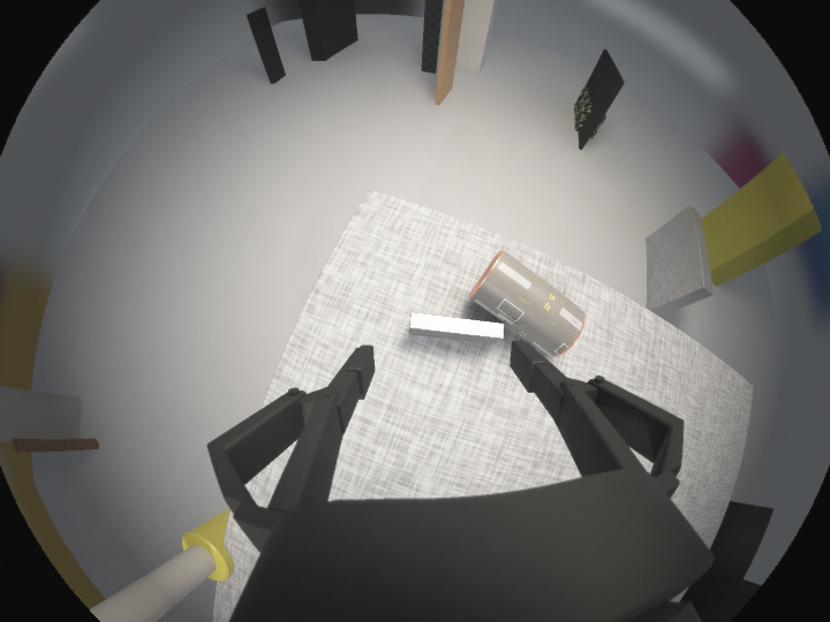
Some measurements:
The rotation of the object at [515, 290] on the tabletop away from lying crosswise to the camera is 36 degrees.
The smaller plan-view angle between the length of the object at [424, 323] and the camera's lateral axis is 7 degrees.
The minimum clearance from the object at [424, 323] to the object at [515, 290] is 0.4 centimetres.
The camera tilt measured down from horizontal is 75 degrees.
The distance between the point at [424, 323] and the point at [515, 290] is 9.6 centimetres.
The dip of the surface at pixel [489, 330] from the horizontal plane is 1 degree.
